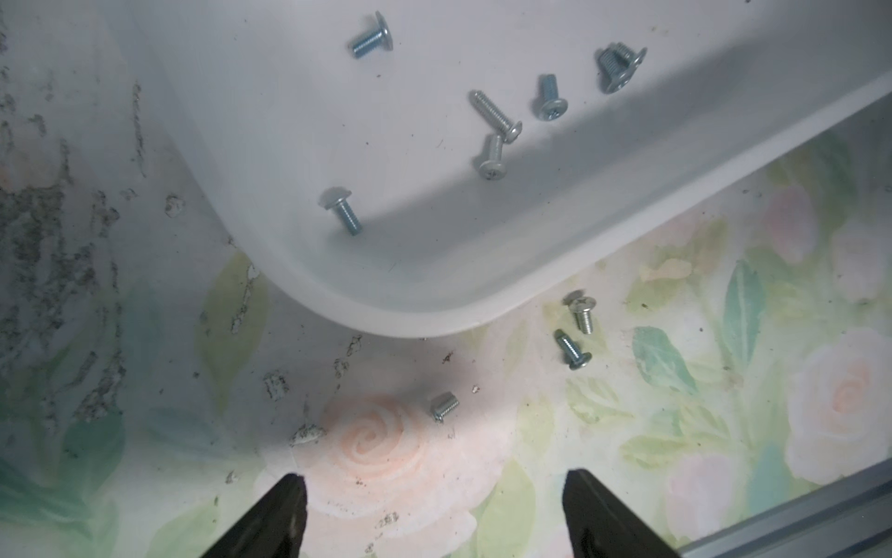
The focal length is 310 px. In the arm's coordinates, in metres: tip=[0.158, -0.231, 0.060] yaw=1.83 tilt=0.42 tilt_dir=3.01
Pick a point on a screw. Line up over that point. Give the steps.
Screw: pixel (509, 129)
Going straight down, the gripper lands at: (418, 404)
Offset right in the image ≈ 0.039 m
Offset up in the image ≈ 0.115 m
Image right, in the arm's axes = (cos(yaw), sin(yaw)) = (cos(1.83), sin(1.83)) = (-0.256, 0.967)
Image up, in the arm's axes = (-sin(yaw), cos(yaw)) = (-0.967, -0.256)
Move = offset right × image right + offset up × image up = 0.039 × (-0.256, 0.967) + 0.115 × (-0.967, -0.256) = (-0.121, 0.008) m
New position = tip + move = (0.158, -0.231) + (-0.121, 0.008) = (0.037, -0.223) m
Distance to move = √((-0.121)² + 0.008²) = 0.121 m
Lined up before the move (within 0.02 m)? 0.121 ≥ 0.02, so no
